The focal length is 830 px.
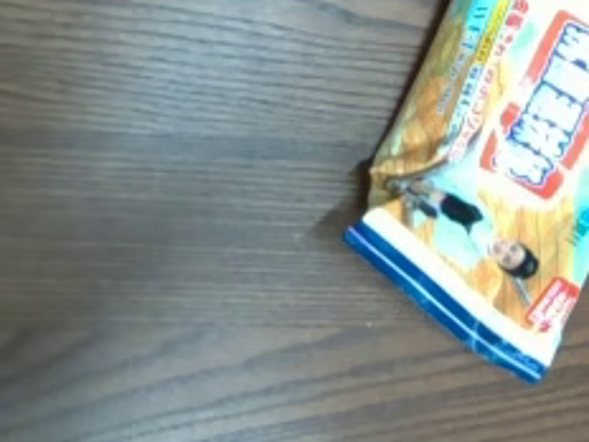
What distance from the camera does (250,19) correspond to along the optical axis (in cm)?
37.9

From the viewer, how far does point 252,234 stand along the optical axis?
39.3cm

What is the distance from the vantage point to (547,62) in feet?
1.330

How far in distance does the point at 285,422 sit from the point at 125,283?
0.345ft

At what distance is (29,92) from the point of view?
361mm

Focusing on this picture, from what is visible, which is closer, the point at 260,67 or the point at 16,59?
the point at 16,59

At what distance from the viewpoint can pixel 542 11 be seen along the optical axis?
0.403 m

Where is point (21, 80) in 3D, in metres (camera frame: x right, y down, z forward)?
(-0.120, -0.062, 0.360)

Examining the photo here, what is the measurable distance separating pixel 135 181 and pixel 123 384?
95mm

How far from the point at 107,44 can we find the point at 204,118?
2.14 inches

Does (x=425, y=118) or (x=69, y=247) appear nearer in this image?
(x=69, y=247)

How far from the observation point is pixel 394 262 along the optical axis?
0.400 m

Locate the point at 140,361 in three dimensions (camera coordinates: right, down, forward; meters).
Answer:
(-0.072, 0.065, 0.390)

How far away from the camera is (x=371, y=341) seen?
415 millimetres

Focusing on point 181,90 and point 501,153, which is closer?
point 181,90

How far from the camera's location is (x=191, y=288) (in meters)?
0.391

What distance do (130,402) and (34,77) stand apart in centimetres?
15.6

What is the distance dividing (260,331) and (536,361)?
14.4cm

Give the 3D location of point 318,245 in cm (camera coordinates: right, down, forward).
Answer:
(1.1, 1.1, 40.2)

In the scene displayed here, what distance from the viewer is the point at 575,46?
408 mm

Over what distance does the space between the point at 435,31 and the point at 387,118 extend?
0.161 ft
